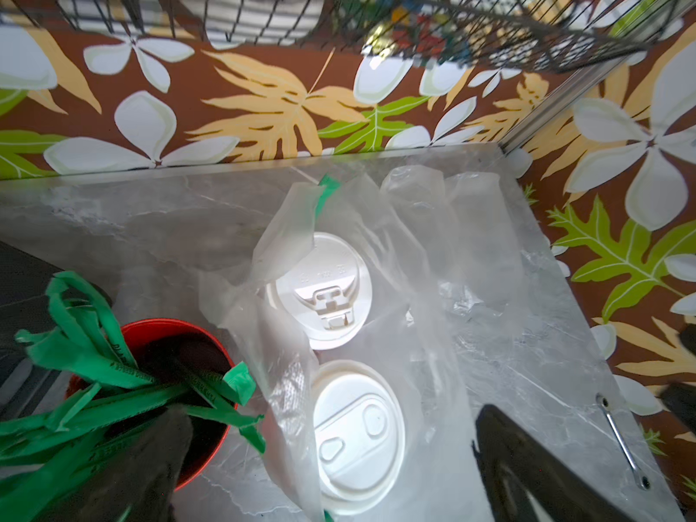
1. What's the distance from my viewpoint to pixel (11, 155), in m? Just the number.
0.311
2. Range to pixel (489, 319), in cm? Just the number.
51.0
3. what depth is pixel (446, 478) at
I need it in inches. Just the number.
15.6
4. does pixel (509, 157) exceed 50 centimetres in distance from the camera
yes
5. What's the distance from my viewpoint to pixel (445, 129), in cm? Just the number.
58.8
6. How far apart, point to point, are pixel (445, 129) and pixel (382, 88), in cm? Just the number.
21.7
